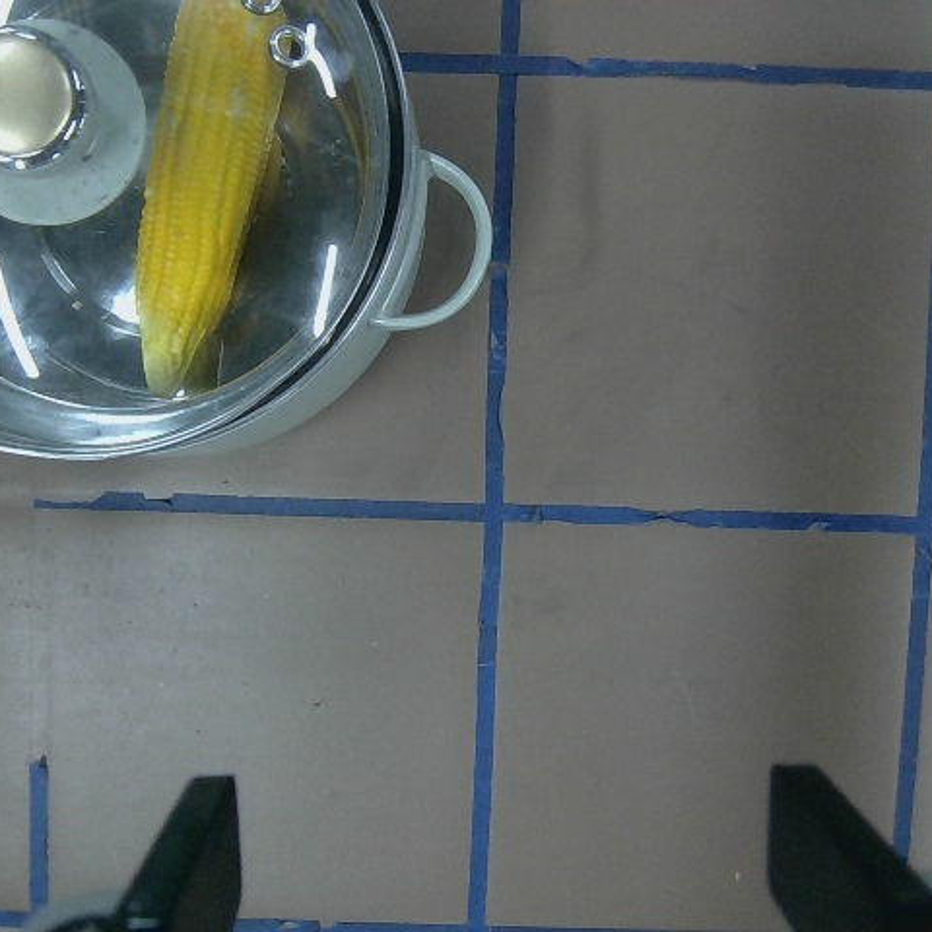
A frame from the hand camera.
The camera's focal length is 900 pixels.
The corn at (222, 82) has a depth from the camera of 38.2 cm.
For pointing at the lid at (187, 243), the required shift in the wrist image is up.
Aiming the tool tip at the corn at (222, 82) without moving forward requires 10.2 cm left and 20.0 cm up.
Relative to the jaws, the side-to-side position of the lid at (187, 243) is 11.8 cm left.
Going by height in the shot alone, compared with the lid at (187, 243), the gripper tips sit lower.
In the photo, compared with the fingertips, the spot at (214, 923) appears lower.
